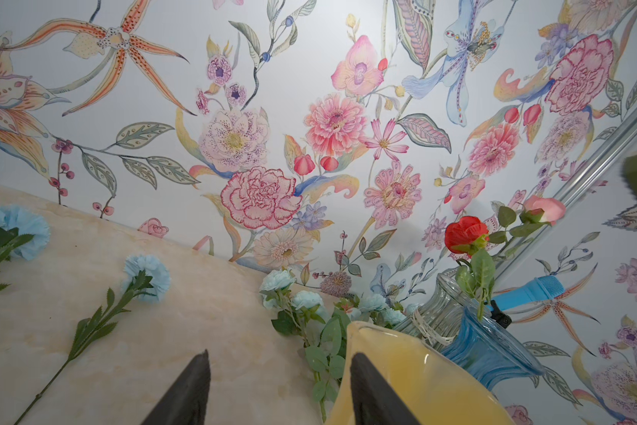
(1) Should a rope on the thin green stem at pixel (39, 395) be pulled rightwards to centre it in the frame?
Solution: yes
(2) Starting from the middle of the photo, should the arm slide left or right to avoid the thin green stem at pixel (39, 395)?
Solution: right
